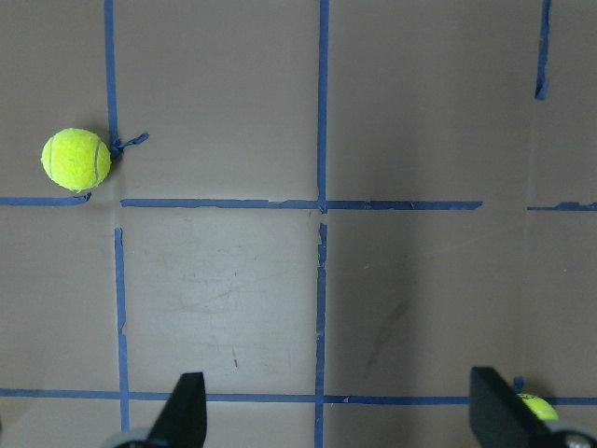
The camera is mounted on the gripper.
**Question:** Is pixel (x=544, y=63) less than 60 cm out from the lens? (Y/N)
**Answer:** Y

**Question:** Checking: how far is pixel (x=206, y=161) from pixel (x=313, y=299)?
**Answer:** 20.7 cm

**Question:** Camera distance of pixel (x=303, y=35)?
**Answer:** 48.4 cm

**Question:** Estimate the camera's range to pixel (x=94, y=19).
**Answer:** 48.4 cm

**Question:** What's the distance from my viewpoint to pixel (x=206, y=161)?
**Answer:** 50.3 cm

